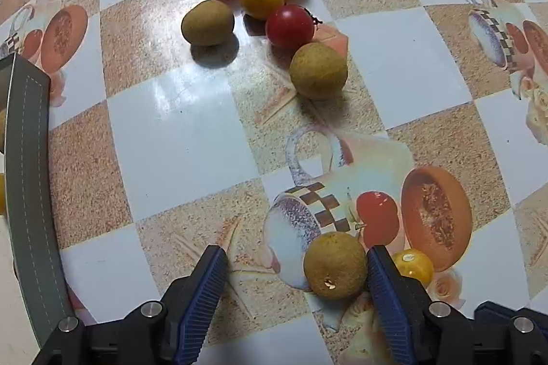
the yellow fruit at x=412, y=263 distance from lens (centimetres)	12
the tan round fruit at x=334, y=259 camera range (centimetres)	11
